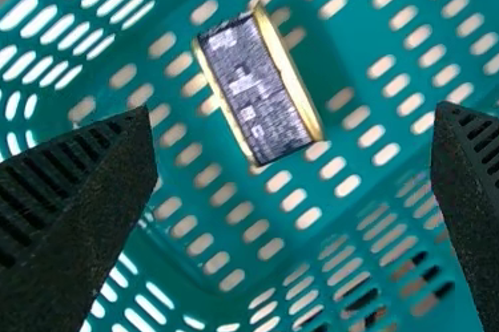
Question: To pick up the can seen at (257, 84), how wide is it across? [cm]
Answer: 5.1 cm.

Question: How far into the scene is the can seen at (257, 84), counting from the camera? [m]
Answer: 0.321 m.

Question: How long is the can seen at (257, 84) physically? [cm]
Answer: 9.2 cm.

